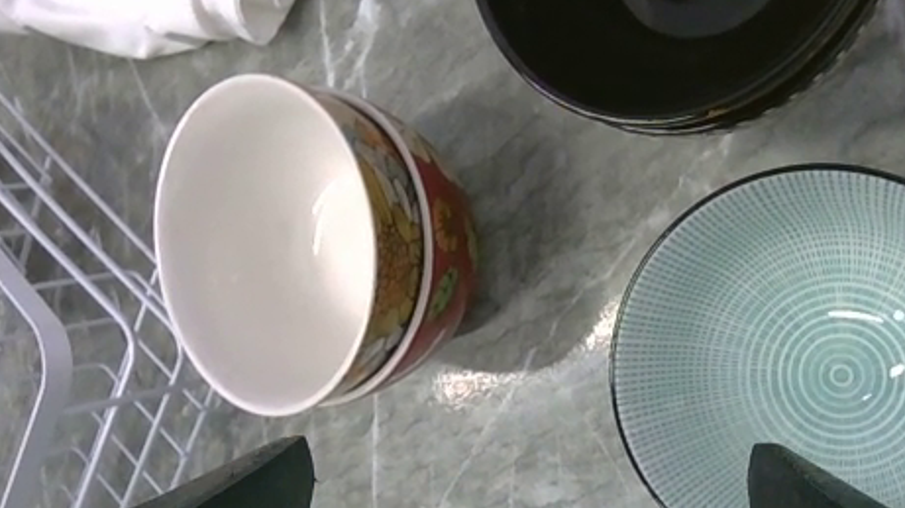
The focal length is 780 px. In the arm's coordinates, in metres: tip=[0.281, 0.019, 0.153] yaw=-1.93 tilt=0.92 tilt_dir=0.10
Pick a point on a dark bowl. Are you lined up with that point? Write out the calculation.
Dark bowl: pixel (658, 12)
Spot straight below the gripper: (714, 395)
Offset right in the image ≈ -0.016 m
Offset up in the image ≈ 0.117 m
Image right, in the arm's axes = (cos(yaw), sin(yaw)) = (cos(-1.93), sin(-1.93)) = (-0.352, -0.936)
Image up, in the arm's axes = (-sin(yaw), cos(yaw)) = (0.936, -0.352)
Move = offset right × image right + offset up × image up = -0.016 × (-0.352, -0.936) + 0.117 × (0.936, -0.352) = (0.115, -0.026) m
Target = tip + move = (0.281, 0.019) + (0.115, -0.026) = (0.396, -0.007) m
Distance to move = √(0.115² + (-0.026)²) = 0.118 m
Lined up (within 0.02 m)? 0.118 ≥ 0.02, so no
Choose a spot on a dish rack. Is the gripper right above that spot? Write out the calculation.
Dish rack: pixel (59, 405)
Spot straight below the gripper: (714, 395)
Offset right in the image ≈ -0.222 m
Offset up in the image ≈ -0.009 m
Image right, in the arm's axes = (cos(yaw), sin(yaw)) = (cos(-1.93), sin(-1.93)) = (-0.352, -0.936)
Image up, in the arm's axes = (-sin(yaw), cos(yaw)) = (0.936, -0.352)
Move = offset right × image right + offset up × image up = -0.222 × (-0.352, -0.936) + (-0.009) × (0.936, -0.352) = (0.070, 0.211) m
Target = tip + move = (0.281, 0.019) + (0.070, 0.211) = (0.351, 0.230) m
Distance to move = √(0.070² + 0.211²) = 0.222 m
Lined up (within 0.02 m)? 0.222 ≥ 0.02, so no
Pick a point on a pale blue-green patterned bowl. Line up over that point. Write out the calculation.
Pale blue-green patterned bowl: pixel (827, 312)
Spot straight below the gripper: (714, 395)
Offset right in the image ≈ 0.030 m
Offset up in the image ≈ 0.026 m
Image right, in the arm's axes = (cos(yaw), sin(yaw)) = (cos(-1.93), sin(-1.93)) = (-0.352, -0.936)
Image up, in the arm's axes = (-sin(yaw), cos(yaw)) = (0.936, -0.352)
Move = offset right × image right + offset up × image up = 0.030 × (-0.352, -0.936) + 0.026 × (0.936, -0.352) = (0.014, -0.037) m
Target = tip + move = (0.281, 0.019) + (0.014, -0.037) = (0.295, -0.018) m
Distance to move = √(0.014² + (-0.037)²) = 0.040 m
Lined up already (within 0.02 m)? 0.040 ≥ 0.02, so no
